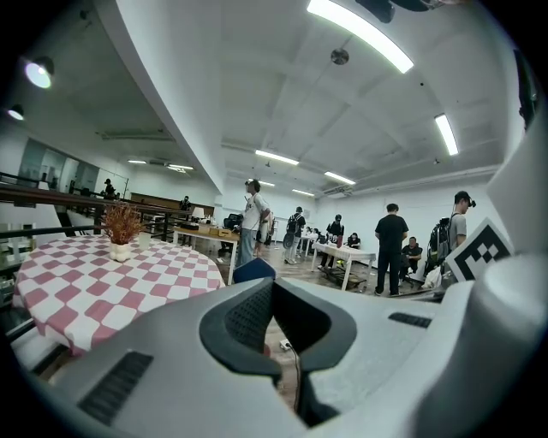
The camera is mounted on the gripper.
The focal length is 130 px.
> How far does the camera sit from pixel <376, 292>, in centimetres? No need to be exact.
From where the picture was taken, pixel <376, 292> is about 193 centimetres away.
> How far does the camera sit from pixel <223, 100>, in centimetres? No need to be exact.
From where the picture was taken, pixel <223, 100> is about 230 centimetres away.
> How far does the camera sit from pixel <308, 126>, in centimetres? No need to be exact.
From where the picture was taken, pixel <308, 126> is about 294 centimetres away.
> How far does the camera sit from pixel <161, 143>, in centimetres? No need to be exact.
From where the picture was taken, pixel <161, 143> is about 354 centimetres away.
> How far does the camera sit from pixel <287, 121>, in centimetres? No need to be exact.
From where the picture was taken, pixel <287, 121> is about 289 centimetres away.
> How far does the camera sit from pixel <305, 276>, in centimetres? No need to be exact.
From where the picture was taken, pixel <305, 276> is about 270 centimetres away.
